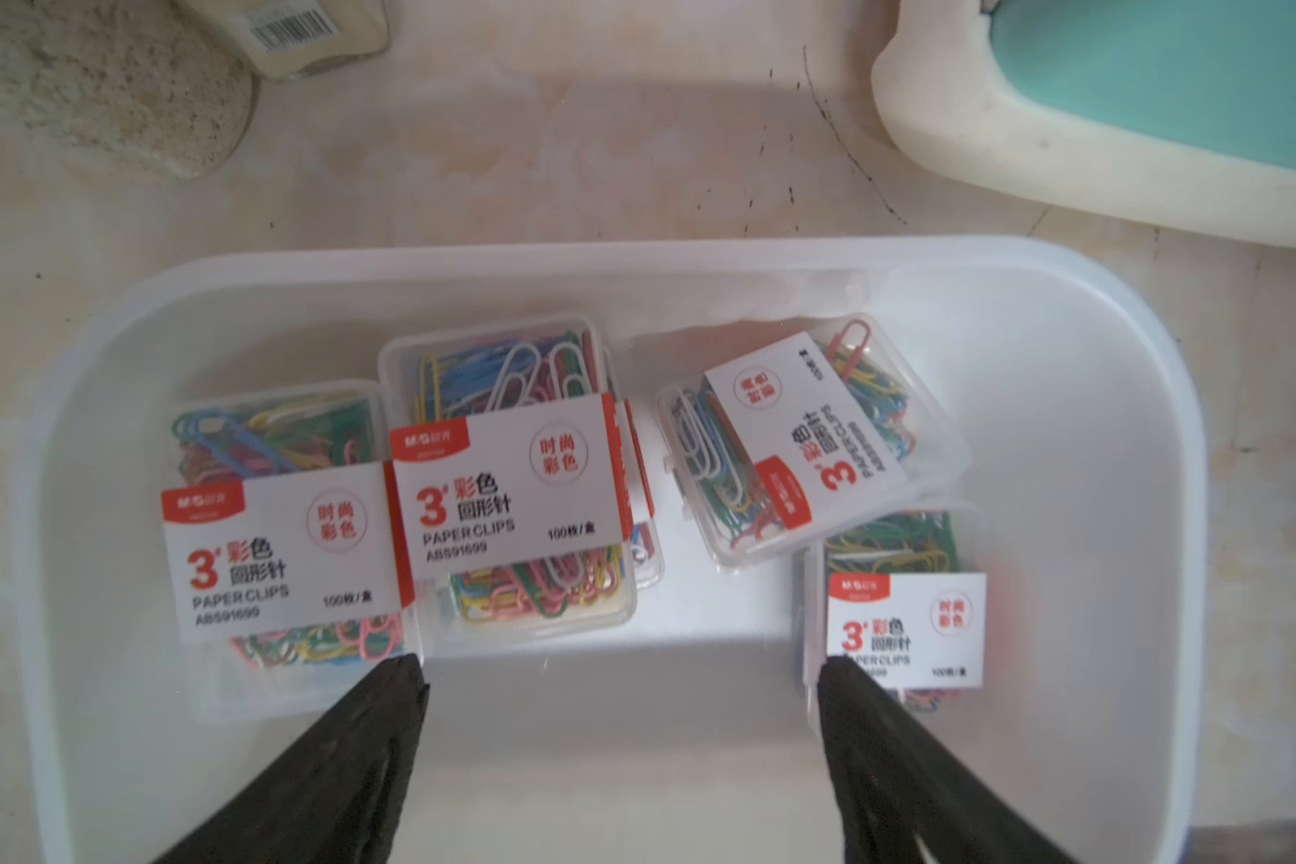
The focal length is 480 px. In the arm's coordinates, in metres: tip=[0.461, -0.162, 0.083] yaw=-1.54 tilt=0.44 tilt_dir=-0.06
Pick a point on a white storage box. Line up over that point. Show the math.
White storage box: at (626, 742)
Going straight down, the gripper lands at: (605, 638)
Error right in the image ~ 0.008 m
Error up in the image ~ -0.055 m
Image right, in the arm's axes = (cos(yaw), sin(yaw)) = (cos(-1.54), sin(-1.54)) = (0.031, -1.000)
Image up, in the arm's axes = (-sin(yaw), cos(yaw)) = (1.000, 0.031)
Move = error right * image right + error up * image up = 0.008 * (0.031, -1.000) + (-0.055) * (1.000, 0.031) = (-0.055, -0.010) m
New position = tip + move = (0.461, -0.162) + (-0.055, -0.010) = (0.406, -0.172) m
Length of the move = sqrt((-0.055)**2 + (-0.010)**2) = 0.056 m
Lined up to begin with (within 0.02 m)? 0.056 >= 0.02, so no
